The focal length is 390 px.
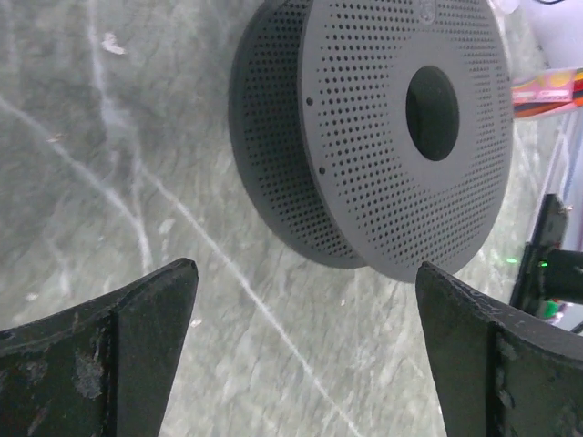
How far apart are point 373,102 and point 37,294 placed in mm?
173

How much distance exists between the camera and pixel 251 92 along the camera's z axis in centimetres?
22.2

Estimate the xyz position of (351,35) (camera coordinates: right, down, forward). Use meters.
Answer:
(0.028, -0.084, 0.179)

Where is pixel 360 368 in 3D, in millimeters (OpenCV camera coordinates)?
(52, 113, 293)

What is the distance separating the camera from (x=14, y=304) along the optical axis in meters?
0.168

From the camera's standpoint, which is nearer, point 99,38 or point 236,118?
point 99,38

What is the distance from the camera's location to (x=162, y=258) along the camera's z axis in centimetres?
20.2

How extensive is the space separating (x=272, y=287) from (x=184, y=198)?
7.7 cm

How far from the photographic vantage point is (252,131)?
224 mm

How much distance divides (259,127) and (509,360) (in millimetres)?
184

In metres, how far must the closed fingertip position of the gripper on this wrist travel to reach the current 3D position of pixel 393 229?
0.075

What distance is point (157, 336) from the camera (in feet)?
0.384

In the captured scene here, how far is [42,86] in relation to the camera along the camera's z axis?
17.0 cm

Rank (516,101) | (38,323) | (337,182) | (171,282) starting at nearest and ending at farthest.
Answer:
(38,323)
(171,282)
(337,182)
(516,101)

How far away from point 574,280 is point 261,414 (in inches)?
15.28

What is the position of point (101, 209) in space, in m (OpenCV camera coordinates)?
(-0.086, -0.004, 0.185)

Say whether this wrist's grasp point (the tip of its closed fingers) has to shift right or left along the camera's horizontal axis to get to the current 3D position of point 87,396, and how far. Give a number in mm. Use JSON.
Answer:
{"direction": "left", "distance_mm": 47}

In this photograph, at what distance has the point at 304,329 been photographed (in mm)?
259

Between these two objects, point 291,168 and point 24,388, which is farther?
point 291,168

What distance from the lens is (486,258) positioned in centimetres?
40.0

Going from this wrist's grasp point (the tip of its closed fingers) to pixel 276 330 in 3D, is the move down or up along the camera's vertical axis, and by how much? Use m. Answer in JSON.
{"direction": "down", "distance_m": 0.051}

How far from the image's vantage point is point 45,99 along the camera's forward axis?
6.71 inches

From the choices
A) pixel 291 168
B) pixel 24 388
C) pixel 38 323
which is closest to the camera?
pixel 24 388

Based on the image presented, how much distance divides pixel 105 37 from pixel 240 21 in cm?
7.3

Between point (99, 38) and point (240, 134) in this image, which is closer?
point (99, 38)

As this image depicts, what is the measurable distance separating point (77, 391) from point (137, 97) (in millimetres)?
147

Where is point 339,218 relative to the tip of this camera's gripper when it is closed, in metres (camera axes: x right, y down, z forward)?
(0.017, -0.018, 0.032)
